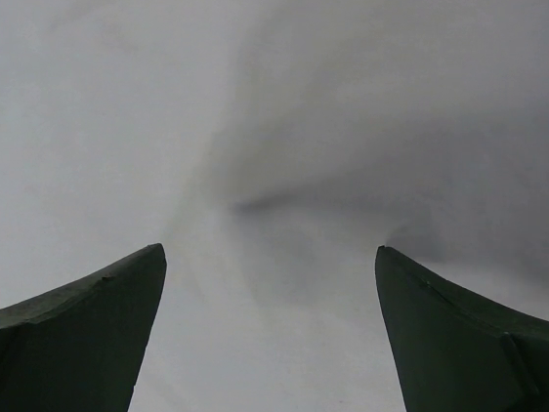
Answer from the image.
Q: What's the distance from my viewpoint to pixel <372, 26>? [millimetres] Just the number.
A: 126
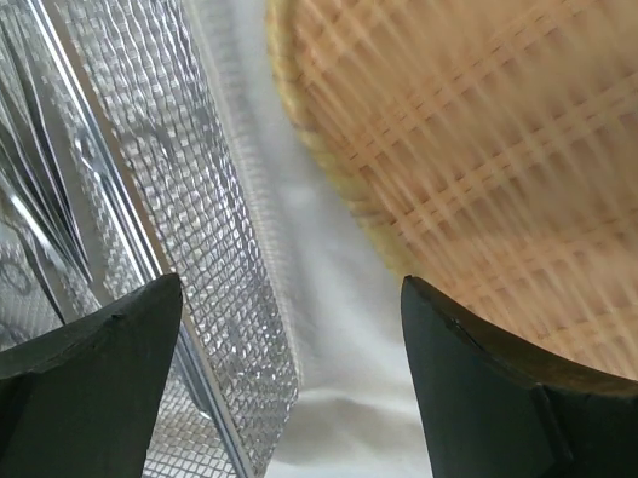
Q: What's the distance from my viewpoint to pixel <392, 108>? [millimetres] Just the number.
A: 164
